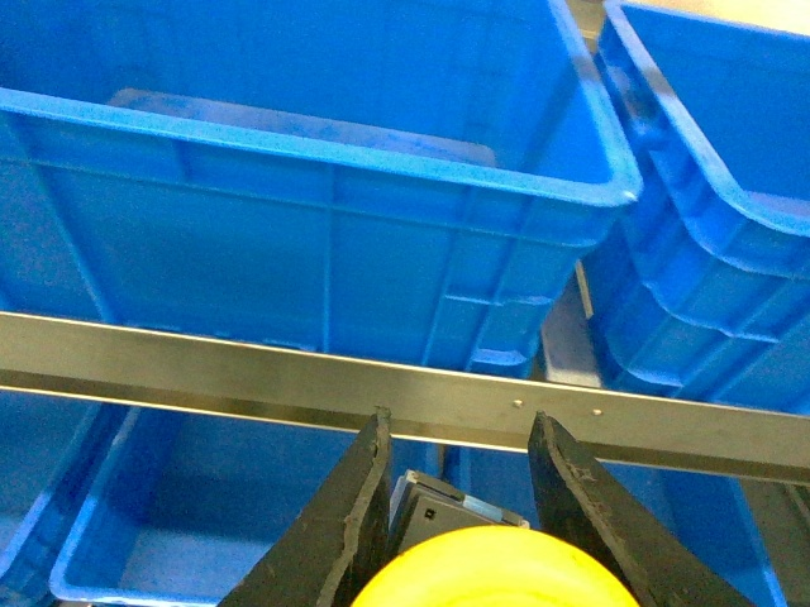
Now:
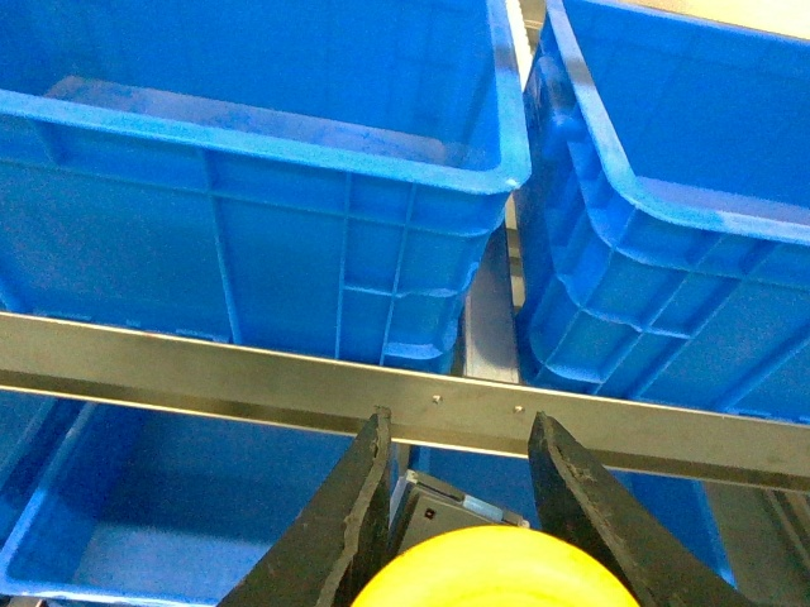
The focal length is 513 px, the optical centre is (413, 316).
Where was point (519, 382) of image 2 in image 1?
[599, 386]
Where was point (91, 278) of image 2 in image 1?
[191, 290]
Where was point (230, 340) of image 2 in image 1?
[319, 349]
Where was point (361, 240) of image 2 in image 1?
[469, 251]
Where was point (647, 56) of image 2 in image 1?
[699, 62]
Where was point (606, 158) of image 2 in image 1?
[708, 169]
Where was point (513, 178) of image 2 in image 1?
[628, 191]
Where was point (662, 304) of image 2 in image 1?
[756, 309]
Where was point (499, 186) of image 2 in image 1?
[619, 199]
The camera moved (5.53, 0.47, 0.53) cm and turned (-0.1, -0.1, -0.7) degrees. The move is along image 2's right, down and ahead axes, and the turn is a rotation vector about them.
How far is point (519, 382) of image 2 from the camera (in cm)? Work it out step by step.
In image 1: (599, 386)
Lens distortion: small
Corrected for the turn = (599, 386) rotated by (0.1, 0.1, 0.7) degrees = (599, 387)
Disparity in x = 599 − 519 = 80 px
Pixels from centre = 599 − 413 = 186 px
Depth = (focal length × move right − pixels from centre × move ahead) / disparity = (513 × 5.53 − 186 × 0.53) / 80 = (2836.89 − 98.58) / 80 = 2738.31 / 80 = 34.2 cm
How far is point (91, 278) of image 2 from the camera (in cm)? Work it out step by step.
In image 1: (191, 290)
Lens distortion: small
Corrected for the turn = (191, 290) rotated by (0.1, 0.1, 0.7) degrees = (192, 286)
Disparity in x = 192 − 91 = 101 px
Pixels from centre = 192 − 413 = -221 px
Depth = (focal length × move right − pixels from centre × move ahead) / disparity = (513 × 5.53 − (-221) × 0.53) / 101 = (2836.89 − (-117.13)) / 101 = 2954.02 / 101 = 29.2 cm
